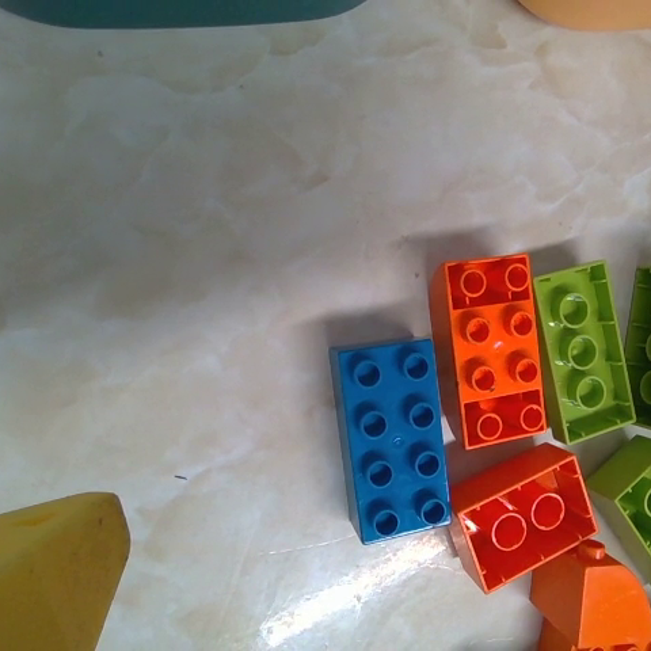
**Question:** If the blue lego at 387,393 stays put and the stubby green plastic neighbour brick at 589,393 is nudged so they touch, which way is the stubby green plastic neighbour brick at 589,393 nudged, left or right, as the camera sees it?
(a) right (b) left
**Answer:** (b) left

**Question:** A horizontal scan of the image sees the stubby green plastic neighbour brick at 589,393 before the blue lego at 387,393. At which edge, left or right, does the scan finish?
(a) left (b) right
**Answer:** (a) left

